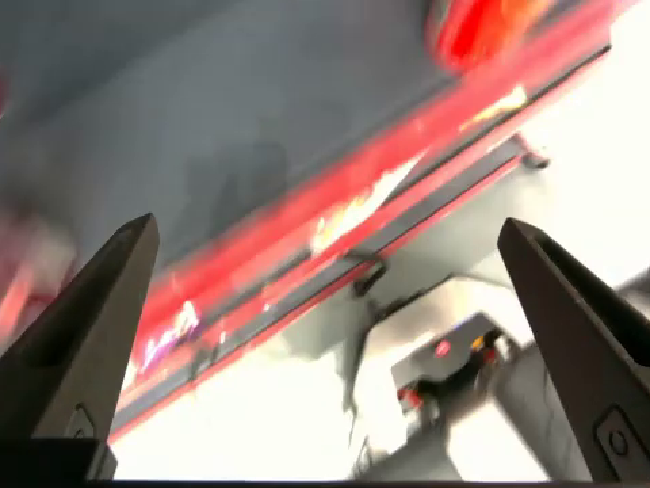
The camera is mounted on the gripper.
> From this vantage point, how far off is pixel (611, 445)? No need to be exact.
0.08 m
> From this vantage point, how far off is pixel (274, 423)? No need to be exact.
1.19 m
> From this vantage point, how far off is pixel (649, 298)? No need to be exact.
0.42 m
> From this vantage point, how far off is pixel (103, 125)? No need to be exact.
0.31 m
